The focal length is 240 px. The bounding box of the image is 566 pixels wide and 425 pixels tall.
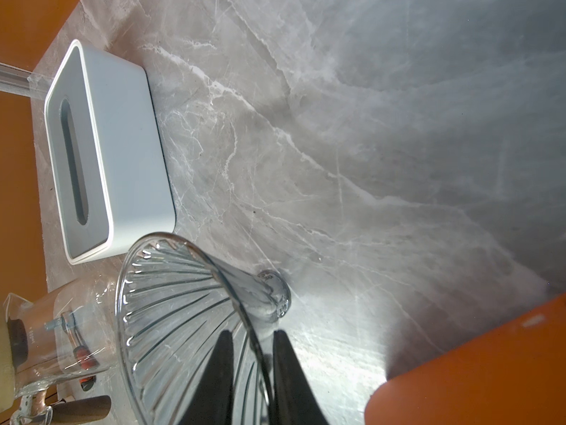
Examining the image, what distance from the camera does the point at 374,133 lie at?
0.136m

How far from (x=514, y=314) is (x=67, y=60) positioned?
1.175 feet

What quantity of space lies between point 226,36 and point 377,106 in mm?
129

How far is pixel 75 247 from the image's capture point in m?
0.220

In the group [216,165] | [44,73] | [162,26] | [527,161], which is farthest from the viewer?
[44,73]

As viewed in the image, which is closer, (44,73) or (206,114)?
(206,114)

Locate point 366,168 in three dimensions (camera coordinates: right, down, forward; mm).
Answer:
(46, -23, 139)

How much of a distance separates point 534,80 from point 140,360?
22.9cm

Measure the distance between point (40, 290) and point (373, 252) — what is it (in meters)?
0.742

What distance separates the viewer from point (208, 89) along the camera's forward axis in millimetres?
193

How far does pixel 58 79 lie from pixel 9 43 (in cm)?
38.8

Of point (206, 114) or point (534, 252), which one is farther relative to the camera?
point (206, 114)

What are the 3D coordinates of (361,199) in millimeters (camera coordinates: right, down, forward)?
(43, -7, 142)

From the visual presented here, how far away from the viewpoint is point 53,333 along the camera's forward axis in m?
0.223

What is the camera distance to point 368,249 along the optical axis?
143mm

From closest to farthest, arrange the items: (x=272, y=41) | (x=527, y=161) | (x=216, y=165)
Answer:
(x=527, y=161) → (x=272, y=41) → (x=216, y=165)

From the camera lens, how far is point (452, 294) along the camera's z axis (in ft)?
0.413

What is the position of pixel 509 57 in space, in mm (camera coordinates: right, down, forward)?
(93, -60, 109)

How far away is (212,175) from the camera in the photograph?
0.651ft

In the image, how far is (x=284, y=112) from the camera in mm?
161

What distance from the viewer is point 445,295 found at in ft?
0.418

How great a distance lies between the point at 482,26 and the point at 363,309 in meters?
0.138

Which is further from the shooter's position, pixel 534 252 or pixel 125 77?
pixel 125 77
